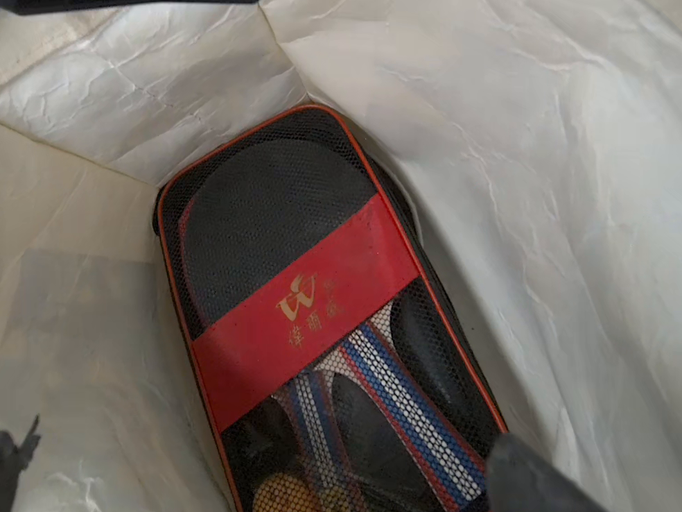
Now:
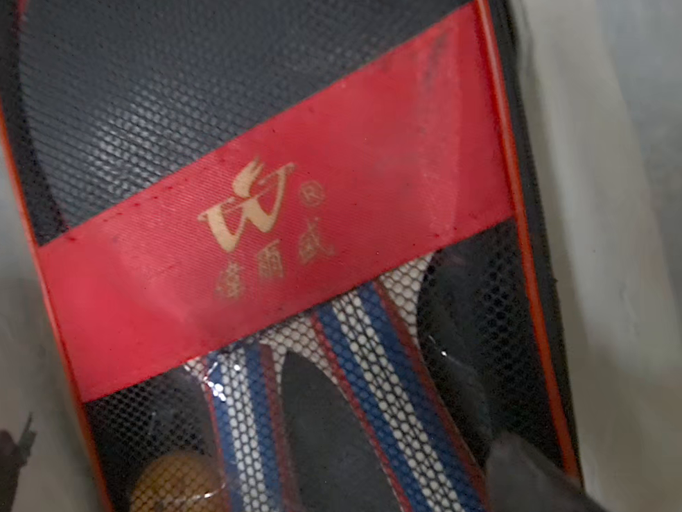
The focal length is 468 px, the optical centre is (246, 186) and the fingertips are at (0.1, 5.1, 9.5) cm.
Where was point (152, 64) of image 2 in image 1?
[246, 240]
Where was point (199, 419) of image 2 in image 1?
[288, 429]
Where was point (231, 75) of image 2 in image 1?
[283, 239]
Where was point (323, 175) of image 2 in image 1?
[331, 275]
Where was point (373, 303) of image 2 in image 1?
[368, 331]
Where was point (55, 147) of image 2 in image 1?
[200, 288]
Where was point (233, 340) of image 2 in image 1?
[301, 369]
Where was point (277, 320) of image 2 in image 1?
[322, 352]
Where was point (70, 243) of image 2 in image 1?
[212, 331]
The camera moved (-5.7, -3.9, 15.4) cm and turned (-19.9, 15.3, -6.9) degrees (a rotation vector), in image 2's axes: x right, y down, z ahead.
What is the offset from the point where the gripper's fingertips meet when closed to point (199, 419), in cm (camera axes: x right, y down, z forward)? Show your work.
Same point in image 1: (288, 429)
Lens distortion: small
With the camera's turn undone = (288, 429) rotated by (19.9, -15.3, 6.9) degrees = (146, 246)
Disparity in y = 246 - 419 = -173 px
Pixels from centre = 246 - 186 = 60 px
Depth = (focal length * move down - pixels from centre * move ahead) / disparity = (468 * (-3.9) - 60 * 15.4) / (-173) = (-1825.2 - 924) / (-173) = -2749.2 / (-173) = 15.9 cm
Right of the camera ≈ -1.6 cm
Down from the camera ≈ 7.4 cm
Offset = (right, down, depth) - fingertips = (-1.6, 7.4, 15.9) - (0.1, 5.1, 9.5) = (-1.7, 2.3, 6.4) cm
If I closed now, would that point be between the fingertips? no
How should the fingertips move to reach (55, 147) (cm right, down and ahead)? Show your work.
Same point in image 1: (200, 288)
Lens distortion: small, but non-square pixels can throw off triangulation
Depth by eye ≈ 15.3 cm
Right of the camera = (x - centre x) * depth / focal length = (55 - 246) * 15.3 / 468 = -6.2 cm
Down from the camera = (y - centre y) * depth / focal length = (147 - 186) * 15.3 / 468 = -1.3 cm
Offset = (right, down, depth) - fingertips = (-6.2, -1.3, 15.3) - (0.1, 5.1, 9.5) = (-6.3, -6.4, 5.8) cm
If I closed now, would that point be between the fingertips? no
